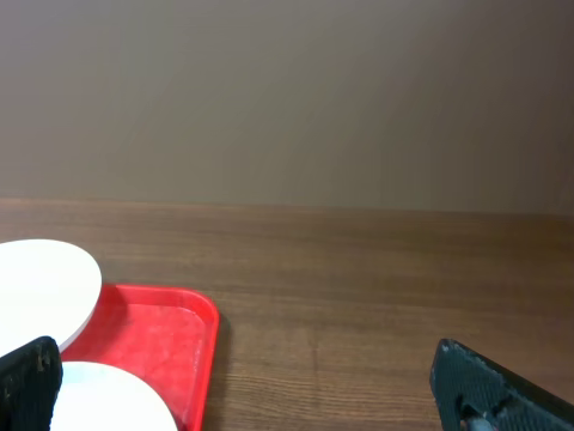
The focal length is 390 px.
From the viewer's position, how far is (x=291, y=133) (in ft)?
1.912

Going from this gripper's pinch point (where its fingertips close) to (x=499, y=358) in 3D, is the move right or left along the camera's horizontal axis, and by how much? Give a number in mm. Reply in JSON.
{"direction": "right", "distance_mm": 199}

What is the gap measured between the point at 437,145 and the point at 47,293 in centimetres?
55.4

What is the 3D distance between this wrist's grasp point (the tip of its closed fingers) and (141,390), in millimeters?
214

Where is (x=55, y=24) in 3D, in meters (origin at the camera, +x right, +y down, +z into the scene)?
(-0.315, -0.260, 0.493)

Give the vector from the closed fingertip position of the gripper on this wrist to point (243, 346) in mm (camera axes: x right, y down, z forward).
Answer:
(-30, 84, 256)

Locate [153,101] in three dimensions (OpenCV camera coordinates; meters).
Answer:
(-0.195, -0.167, 0.547)

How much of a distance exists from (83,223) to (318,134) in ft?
1.215

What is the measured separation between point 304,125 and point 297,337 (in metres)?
0.324

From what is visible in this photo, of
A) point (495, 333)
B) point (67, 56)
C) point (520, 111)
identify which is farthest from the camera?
point (520, 111)

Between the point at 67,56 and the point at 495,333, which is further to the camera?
the point at 67,56

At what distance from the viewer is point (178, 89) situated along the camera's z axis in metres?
0.542

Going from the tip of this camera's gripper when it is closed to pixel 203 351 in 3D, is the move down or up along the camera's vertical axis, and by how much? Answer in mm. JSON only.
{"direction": "down", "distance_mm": 84}

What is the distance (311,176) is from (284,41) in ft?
0.660

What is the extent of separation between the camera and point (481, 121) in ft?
1.941

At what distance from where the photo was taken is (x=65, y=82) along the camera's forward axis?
0.527 meters

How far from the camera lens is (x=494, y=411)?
7.7 centimetres

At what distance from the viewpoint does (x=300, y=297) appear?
0.422m

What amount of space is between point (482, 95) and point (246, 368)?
49.5 cm

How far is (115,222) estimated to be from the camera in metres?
0.547

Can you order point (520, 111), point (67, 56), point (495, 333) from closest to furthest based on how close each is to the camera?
point (495, 333) < point (67, 56) < point (520, 111)

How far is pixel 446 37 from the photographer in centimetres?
53.6

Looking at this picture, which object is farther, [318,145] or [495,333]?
[318,145]

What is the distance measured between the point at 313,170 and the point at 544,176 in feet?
1.163

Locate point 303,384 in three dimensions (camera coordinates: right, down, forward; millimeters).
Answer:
(12, 138, 319)

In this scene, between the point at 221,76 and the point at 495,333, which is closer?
the point at 495,333

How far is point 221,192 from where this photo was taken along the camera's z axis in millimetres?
618
